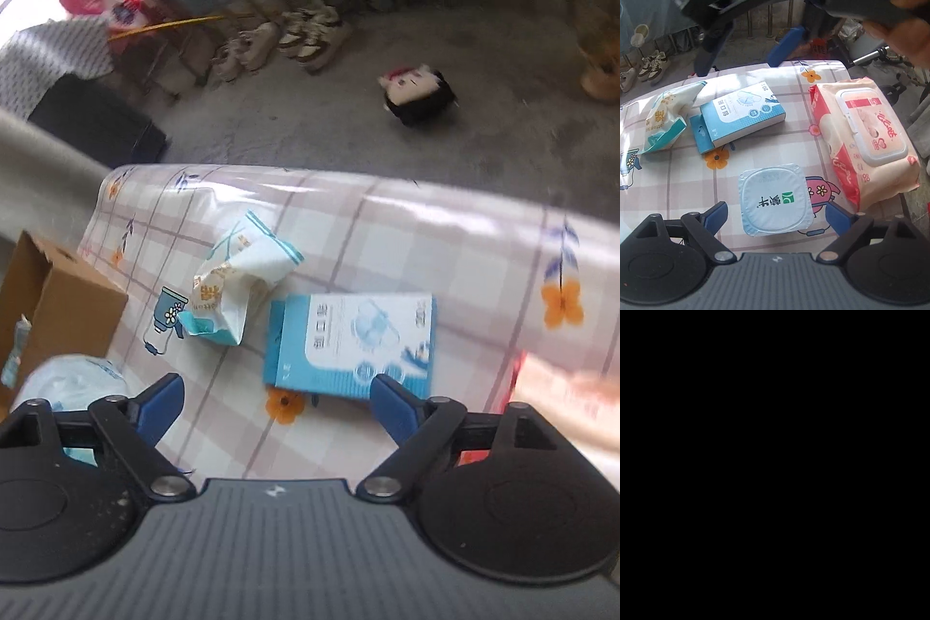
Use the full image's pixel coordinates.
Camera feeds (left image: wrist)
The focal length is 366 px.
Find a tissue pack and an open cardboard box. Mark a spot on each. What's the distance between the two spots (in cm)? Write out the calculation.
Tissue pack: pixel (237, 295), depth: about 28.9 cm
Open cardboard box: pixel (48, 329), depth: about 37.6 cm
Gap across the image: about 24.6 cm
Depth gap = 37.6 - 28.9 = 8.7 cm
Straight-line distance = sqrt(gap across the image^2 + depth gap^2) = sqrt(24.6^2 + 8.7^2) = 26.1 cm
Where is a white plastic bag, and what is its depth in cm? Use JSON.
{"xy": [77, 382], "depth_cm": 33.9}
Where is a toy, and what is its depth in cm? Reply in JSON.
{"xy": [416, 93], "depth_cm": 67.9}
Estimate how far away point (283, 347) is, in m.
0.268
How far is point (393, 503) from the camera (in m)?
0.053
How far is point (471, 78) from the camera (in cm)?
70.4
